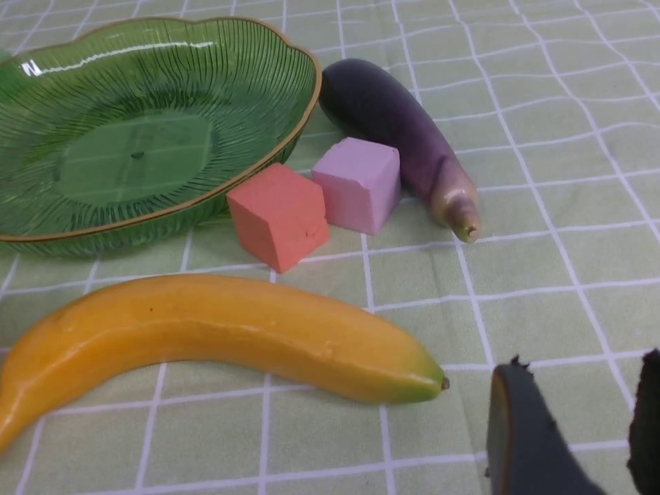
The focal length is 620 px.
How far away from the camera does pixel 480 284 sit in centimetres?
29.5

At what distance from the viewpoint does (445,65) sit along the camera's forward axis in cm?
45.8

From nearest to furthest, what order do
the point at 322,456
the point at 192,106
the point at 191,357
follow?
the point at 322,456, the point at 191,357, the point at 192,106

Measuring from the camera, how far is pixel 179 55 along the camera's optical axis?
0.47m

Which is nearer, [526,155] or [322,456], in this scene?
[322,456]

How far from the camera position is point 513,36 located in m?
0.48

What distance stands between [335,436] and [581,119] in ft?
0.85

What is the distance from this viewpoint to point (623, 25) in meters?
0.47

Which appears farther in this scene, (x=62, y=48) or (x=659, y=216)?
(x=62, y=48)

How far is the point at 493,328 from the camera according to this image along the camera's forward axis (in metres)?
0.28

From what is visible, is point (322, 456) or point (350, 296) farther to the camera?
point (350, 296)

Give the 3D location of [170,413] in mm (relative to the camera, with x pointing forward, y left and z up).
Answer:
(263, 67, -70)

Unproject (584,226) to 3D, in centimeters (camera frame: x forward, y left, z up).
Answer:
(31.6, -12.9, 1.1)

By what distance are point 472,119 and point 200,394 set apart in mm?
246

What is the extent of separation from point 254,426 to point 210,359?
0.125 ft

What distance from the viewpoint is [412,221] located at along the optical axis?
0.34 m

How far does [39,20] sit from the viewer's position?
62.3 cm

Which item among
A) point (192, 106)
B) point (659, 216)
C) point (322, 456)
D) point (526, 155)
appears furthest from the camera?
point (192, 106)

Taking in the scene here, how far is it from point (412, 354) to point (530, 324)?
66mm

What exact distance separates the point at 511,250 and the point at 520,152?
0.09 m

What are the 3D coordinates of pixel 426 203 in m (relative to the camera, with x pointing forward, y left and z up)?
(0.321, -0.050, 0.023)

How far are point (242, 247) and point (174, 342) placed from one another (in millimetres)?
83

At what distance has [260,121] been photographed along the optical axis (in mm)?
427
